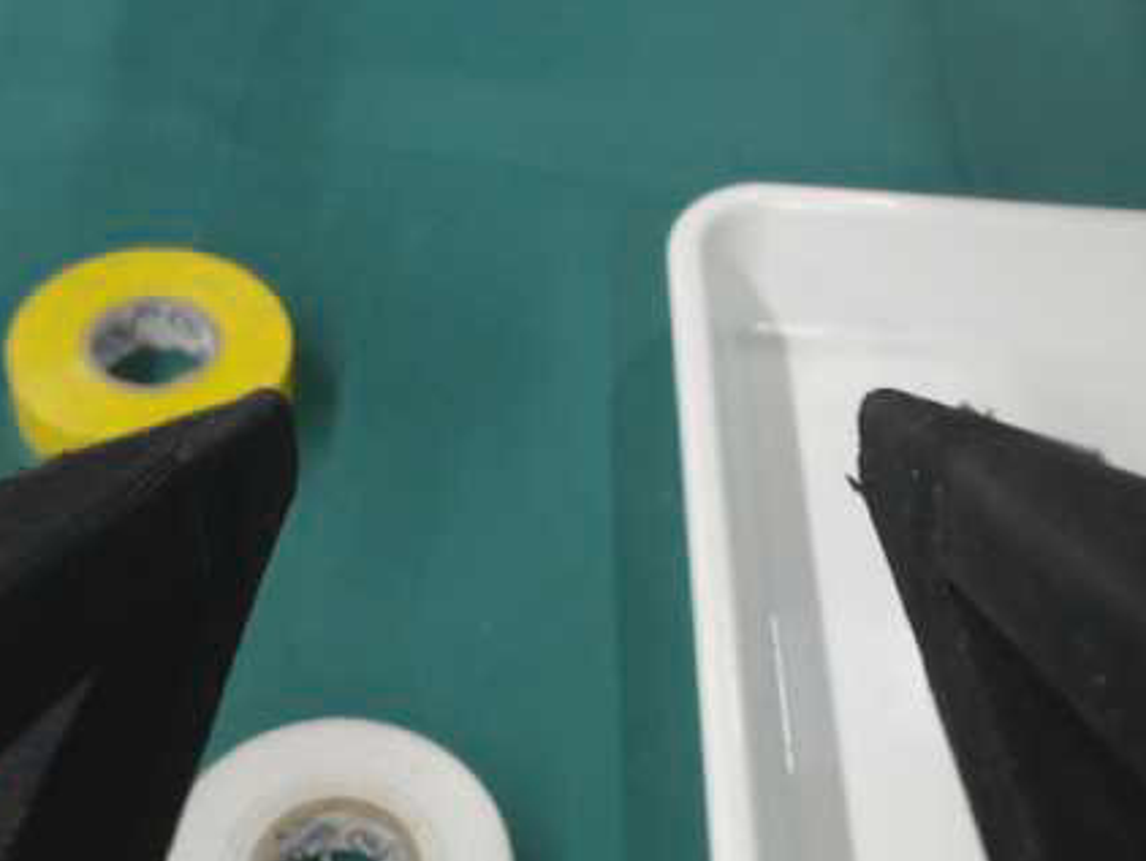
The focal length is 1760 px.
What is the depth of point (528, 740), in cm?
41.3
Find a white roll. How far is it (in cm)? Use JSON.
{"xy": [316, 789], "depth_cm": 37.8}
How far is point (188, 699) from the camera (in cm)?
13.0
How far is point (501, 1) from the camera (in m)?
0.615
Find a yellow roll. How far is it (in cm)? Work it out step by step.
Location: (183, 310)
Opposite edges: (10, 373), (277, 301)
Apparent size = sqrt((277 - 10)^2 + (373 - 301)^2) = 277 px
True size: about 7.1 cm
Distance = focal length * true size / apparent size = 1760 * 7.1 / 277 = 45.1 cm
